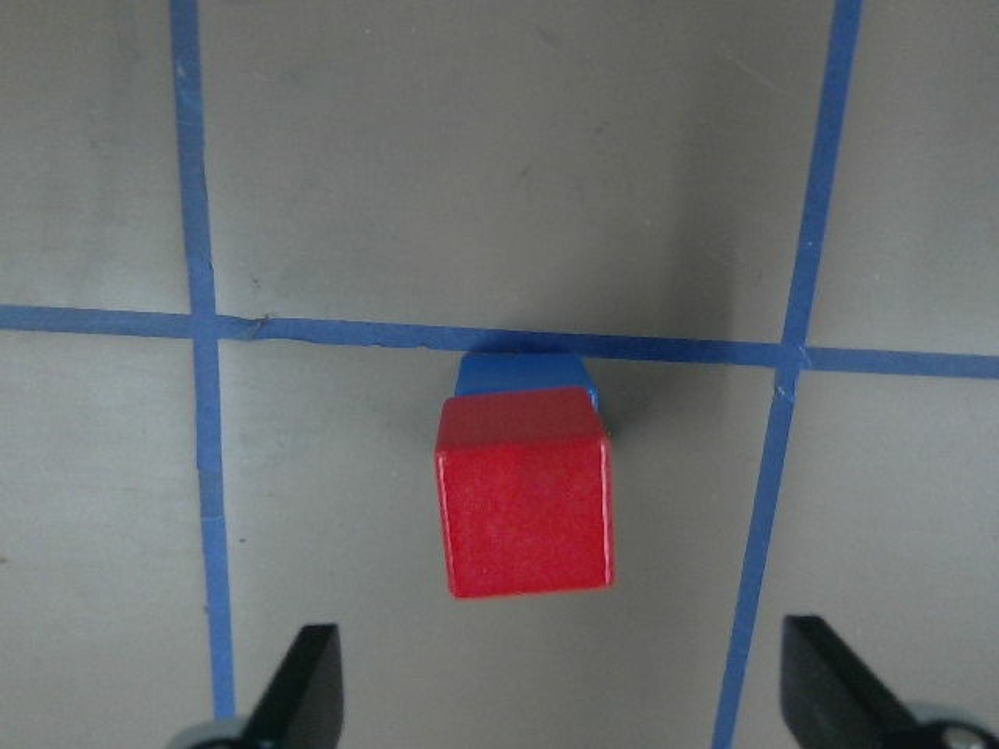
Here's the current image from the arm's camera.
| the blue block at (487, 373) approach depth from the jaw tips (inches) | 4 |
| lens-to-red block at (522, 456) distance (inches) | 8 |
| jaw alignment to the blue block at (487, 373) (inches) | left by 1 and up by 2 |
